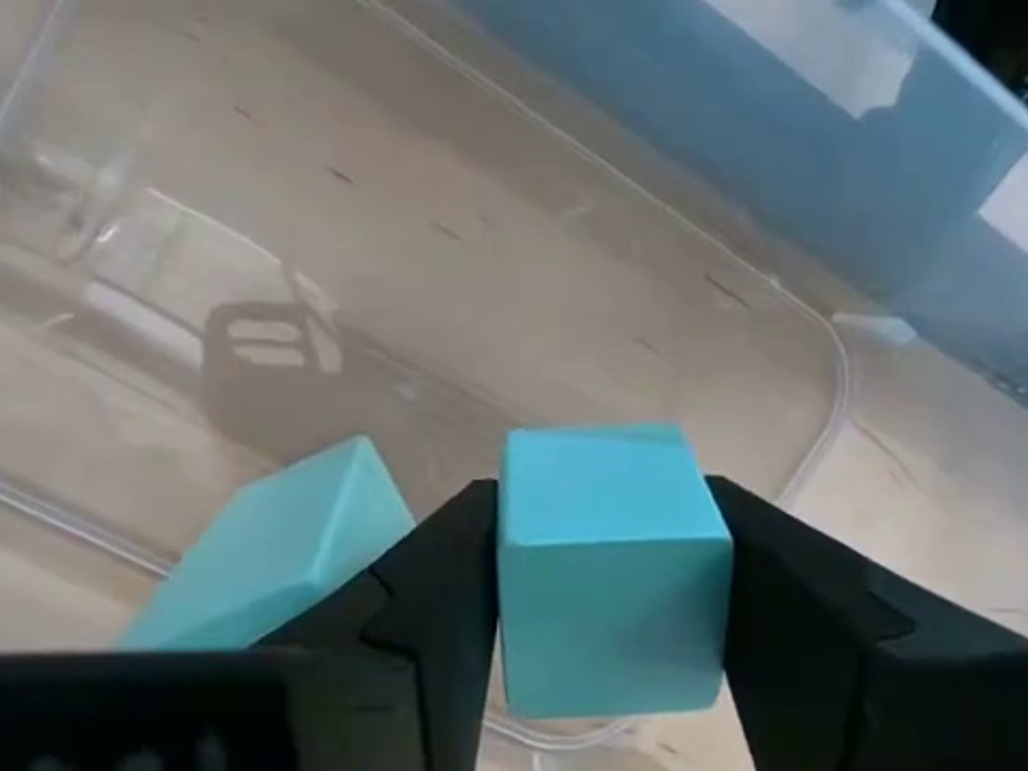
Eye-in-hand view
Let me know the length of the teal block at (613, 547).
=> 1.6 in
I'm curious how wide the teal block at (613, 547) is.
=> 1.1 in
